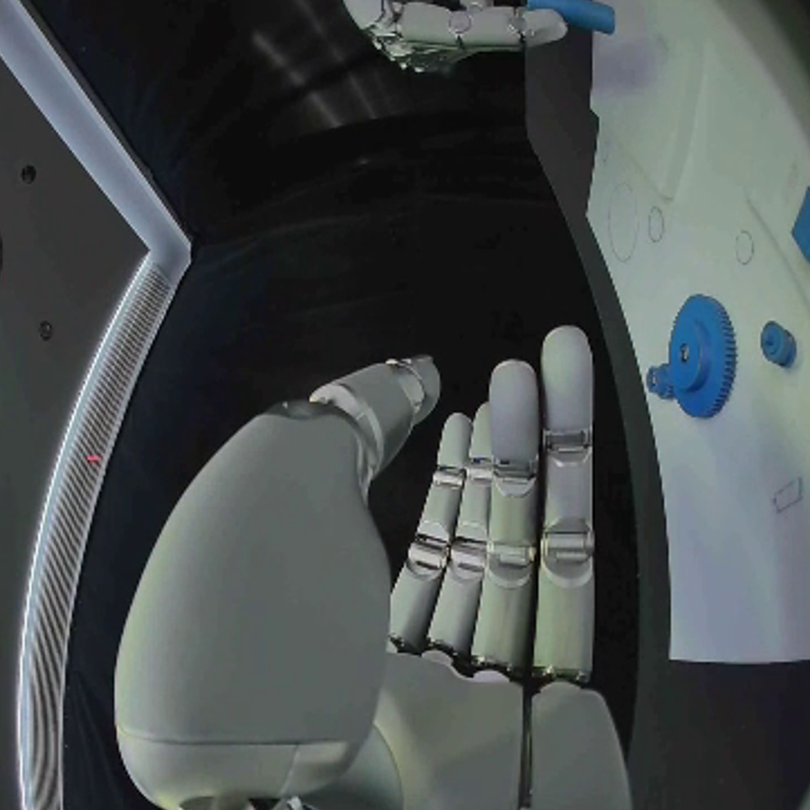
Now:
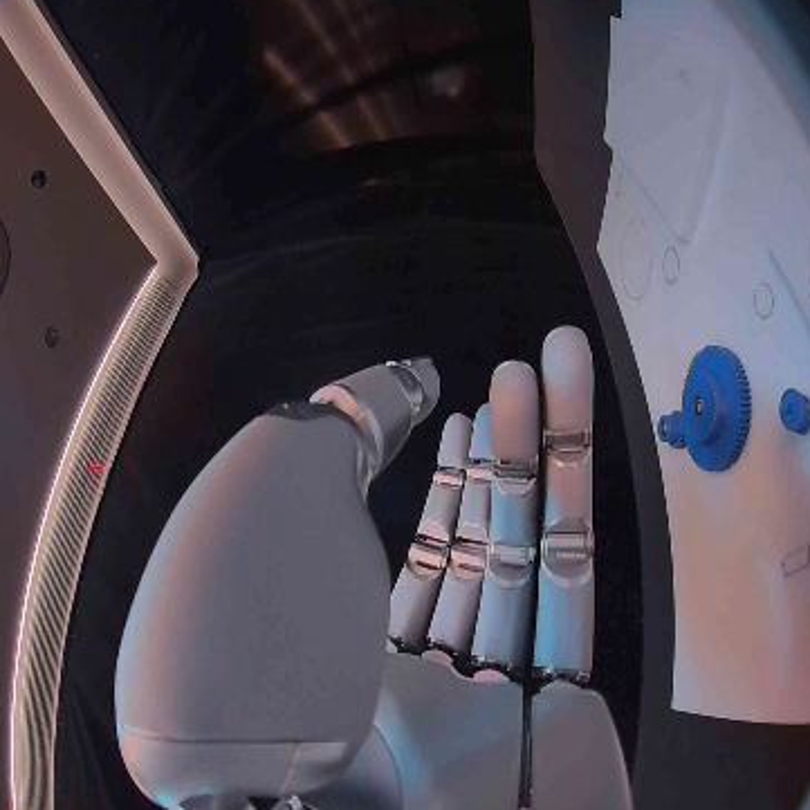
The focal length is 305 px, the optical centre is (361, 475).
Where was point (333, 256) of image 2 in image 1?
[326, 236]
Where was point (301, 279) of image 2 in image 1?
[295, 260]
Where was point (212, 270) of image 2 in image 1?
[205, 255]
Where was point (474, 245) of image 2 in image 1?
[467, 221]
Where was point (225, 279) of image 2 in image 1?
[219, 264]
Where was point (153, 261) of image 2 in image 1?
[146, 249]
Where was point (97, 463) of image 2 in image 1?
[96, 454]
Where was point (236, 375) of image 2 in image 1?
[232, 358]
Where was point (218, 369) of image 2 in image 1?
[214, 352]
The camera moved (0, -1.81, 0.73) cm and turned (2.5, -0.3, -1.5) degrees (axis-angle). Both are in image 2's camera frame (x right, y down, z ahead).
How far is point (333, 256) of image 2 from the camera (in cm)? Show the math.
Match in image 1: (326, 236)
Lens distortion: too large to triangulate
Estimated depth: about 106.1 cm
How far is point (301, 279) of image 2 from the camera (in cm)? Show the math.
Match in image 1: (295, 260)
Lens distortion: too large to triangulate
Estimated depth: about 108.2 cm
